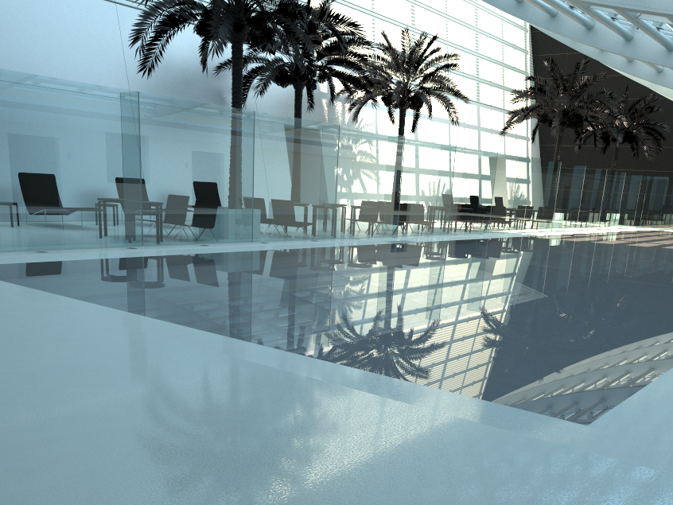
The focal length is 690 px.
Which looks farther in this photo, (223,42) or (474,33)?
(474,33)

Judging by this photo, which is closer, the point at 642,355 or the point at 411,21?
the point at 642,355

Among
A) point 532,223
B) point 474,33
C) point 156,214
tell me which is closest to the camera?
point 156,214

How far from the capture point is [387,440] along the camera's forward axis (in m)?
3.63

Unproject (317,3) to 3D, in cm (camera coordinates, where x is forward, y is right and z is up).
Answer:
(2802, -67, 896)

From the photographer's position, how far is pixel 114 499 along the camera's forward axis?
277 centimetres

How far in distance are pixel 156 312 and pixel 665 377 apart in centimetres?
482

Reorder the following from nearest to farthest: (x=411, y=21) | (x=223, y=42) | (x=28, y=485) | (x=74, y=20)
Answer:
(x=28, y=485)
(x=223, y=42)
(x=74, y=20)
(x=411, y=21)

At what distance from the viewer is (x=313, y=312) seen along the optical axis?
24.9 feet

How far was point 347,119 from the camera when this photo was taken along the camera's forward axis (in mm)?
28559

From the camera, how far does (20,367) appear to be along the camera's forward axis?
4.69 m

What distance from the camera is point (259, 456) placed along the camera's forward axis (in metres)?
3.30

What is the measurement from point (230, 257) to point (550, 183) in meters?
18.6

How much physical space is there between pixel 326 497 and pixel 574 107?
29.7 m

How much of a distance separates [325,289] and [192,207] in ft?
18.1

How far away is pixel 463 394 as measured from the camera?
4.75m

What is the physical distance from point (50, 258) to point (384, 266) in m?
5.52

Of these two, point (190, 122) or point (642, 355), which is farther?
point (190, 122)

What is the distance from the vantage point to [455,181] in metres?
22.1

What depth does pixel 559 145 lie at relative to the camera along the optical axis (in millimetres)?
31012

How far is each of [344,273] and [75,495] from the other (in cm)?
848

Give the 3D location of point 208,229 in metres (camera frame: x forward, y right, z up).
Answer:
(14.39, -2.58, 0.43)

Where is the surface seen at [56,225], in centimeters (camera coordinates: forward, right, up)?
(1181, -461, 42)
